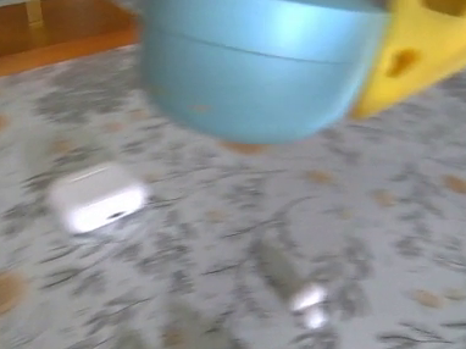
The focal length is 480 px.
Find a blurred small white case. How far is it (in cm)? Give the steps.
Pixel: (98, 198)
Endpoints: (56, 213), (135, 178)
Size in pixels = √((135 − 56)² + (213 − 178)²) = 86 px
Physical size ≈ 5.4 cm
Depth = focal length × physical size ÷ size in pixels = 480 × 5.4 ÷ 86 = 30.1 cm
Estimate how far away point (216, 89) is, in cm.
7.6
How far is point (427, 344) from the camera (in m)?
0.246
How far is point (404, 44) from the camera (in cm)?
9.0
